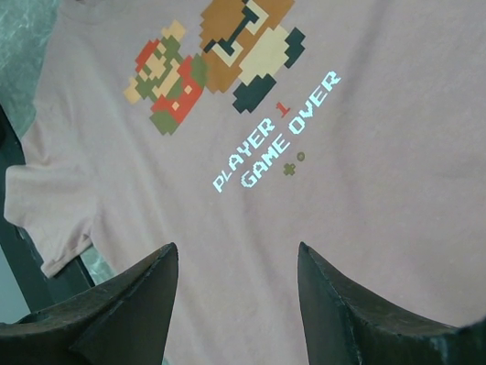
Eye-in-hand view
What is the depth gap between the gripper fingertips and the t-shirt at (234, 126), along the approach direction only?
Answer:
Still 18.1 centimetres.
What left-right shift would put the TCP in line with the sleeve at (51, 201)?
Answer:
Probably 24.7 centimetres left.
Please report the left/right offset of the t-shirt at (234, 126) from the gripper.
Answer:
Approximately 0.9 centimetres left.
What advance is still needed to bring the fingertips level with the sleeve at (51, 201)?
Answer:
About 21.5 centimetres along the axis.
